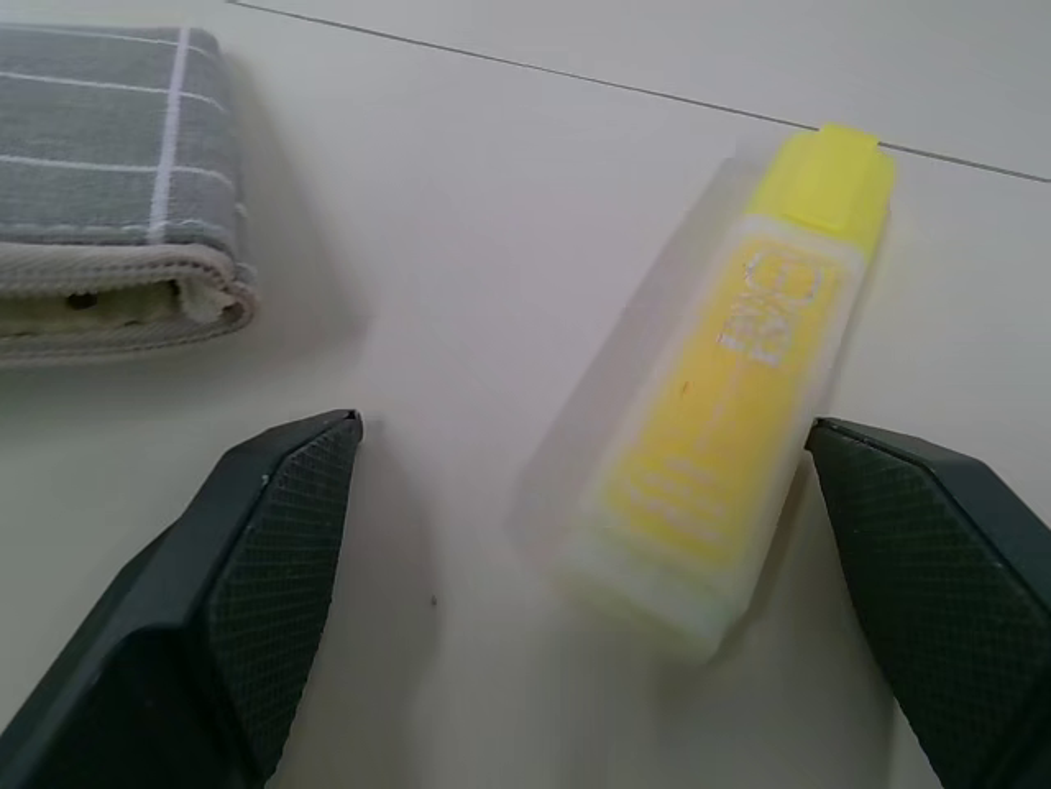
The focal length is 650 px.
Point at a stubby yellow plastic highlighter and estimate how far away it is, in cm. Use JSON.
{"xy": [674, 525], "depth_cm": 8.2}
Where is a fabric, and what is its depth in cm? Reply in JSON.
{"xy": [119, 140], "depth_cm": 11.7}
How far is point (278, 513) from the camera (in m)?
0.069
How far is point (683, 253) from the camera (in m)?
0.135
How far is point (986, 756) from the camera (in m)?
0.064
